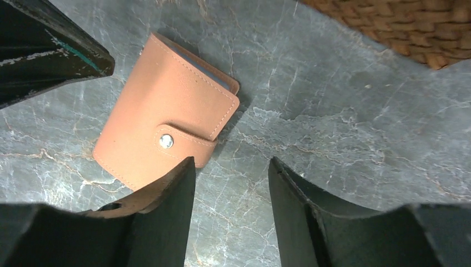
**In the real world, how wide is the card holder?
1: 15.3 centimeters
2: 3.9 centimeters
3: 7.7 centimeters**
3: 7.7 centimeters

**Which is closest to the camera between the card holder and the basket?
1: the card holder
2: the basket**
2: the basket

